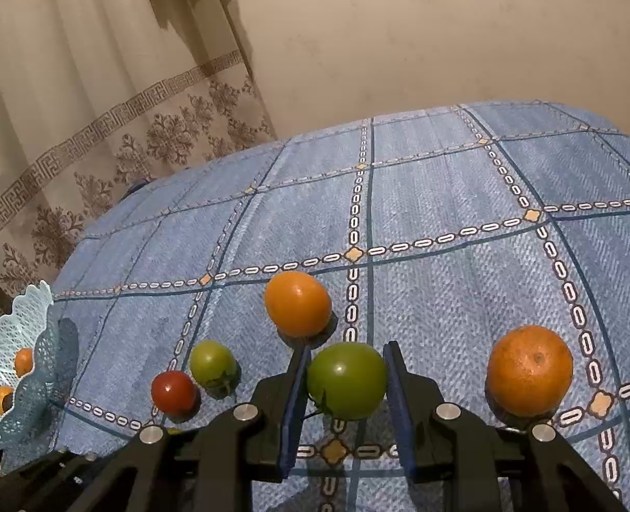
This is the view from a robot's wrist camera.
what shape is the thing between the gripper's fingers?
round, like a ball
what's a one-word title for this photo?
produce
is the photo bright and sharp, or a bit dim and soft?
a bit dim and soft
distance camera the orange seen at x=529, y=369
9.4 centimeters
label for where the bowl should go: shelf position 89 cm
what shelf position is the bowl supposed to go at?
the bowl should go at shelf position 89 cm.
